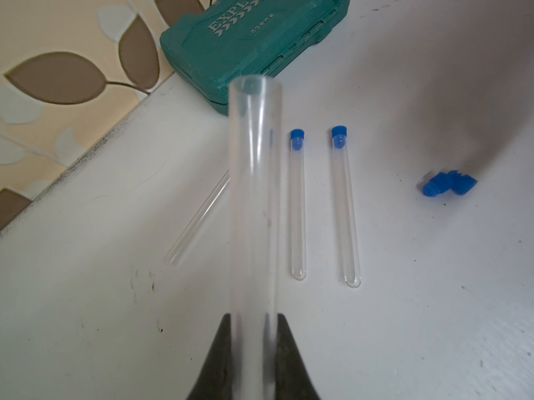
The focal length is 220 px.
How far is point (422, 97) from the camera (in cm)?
25.4
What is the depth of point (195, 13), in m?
0.40
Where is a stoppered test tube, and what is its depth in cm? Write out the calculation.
Pixel: (342, 195)
Opposite edges: (336, 126), (352, 287)
Span in pixels = √((352 − 336)² + (287 − 126)²) = 162 px
Actual span ≈ 16.1 cm
Depth = focal length × actual span ÷ span in pixels = 220 × 16.1 ÷ 162 = 21.9 cm
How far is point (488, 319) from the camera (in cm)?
17.0
